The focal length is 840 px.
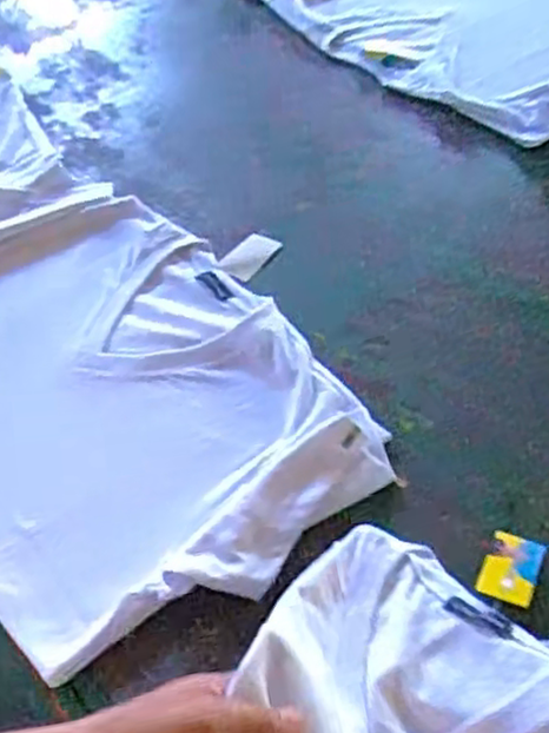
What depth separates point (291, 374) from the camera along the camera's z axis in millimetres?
781

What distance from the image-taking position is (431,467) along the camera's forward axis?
0.704m

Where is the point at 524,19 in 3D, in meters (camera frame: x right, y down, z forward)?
(0.321, -0.439, 1.139)

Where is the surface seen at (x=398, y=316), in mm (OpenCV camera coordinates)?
(119, -46, 817)

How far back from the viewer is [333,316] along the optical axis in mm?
837

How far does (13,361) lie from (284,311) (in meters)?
0.267

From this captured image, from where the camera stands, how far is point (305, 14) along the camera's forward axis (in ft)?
4.118

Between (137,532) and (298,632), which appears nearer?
(298,632)

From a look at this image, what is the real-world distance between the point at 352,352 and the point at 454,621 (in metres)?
0.293

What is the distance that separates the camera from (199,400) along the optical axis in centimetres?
77.7

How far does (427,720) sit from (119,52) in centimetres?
99.0

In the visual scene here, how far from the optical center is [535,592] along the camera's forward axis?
1.985 feet

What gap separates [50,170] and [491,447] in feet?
1.952

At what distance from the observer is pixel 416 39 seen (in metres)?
1.147

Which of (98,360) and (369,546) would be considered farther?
(98,360)

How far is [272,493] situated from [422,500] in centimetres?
12.2

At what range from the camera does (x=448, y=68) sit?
111.1 cm

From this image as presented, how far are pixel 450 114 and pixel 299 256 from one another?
0.284 meters

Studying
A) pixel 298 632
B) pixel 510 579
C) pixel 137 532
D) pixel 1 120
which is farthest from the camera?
pixel 1 120

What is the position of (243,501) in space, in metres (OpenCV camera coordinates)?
(-0.025, 0.110, 0.675)

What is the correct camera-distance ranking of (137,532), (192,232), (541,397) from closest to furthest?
(137,532)
(541,397)
(192,232)

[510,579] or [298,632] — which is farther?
[510,579]

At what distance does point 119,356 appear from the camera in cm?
81.2
